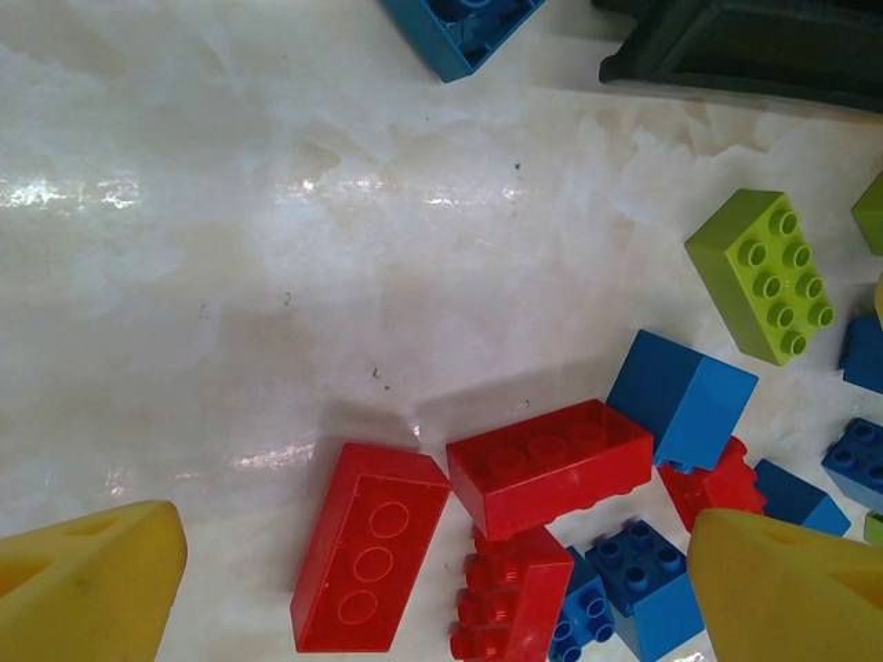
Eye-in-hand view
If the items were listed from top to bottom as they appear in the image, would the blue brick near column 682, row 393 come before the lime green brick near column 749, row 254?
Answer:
no
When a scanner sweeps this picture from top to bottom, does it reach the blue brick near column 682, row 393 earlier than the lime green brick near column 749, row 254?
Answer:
no
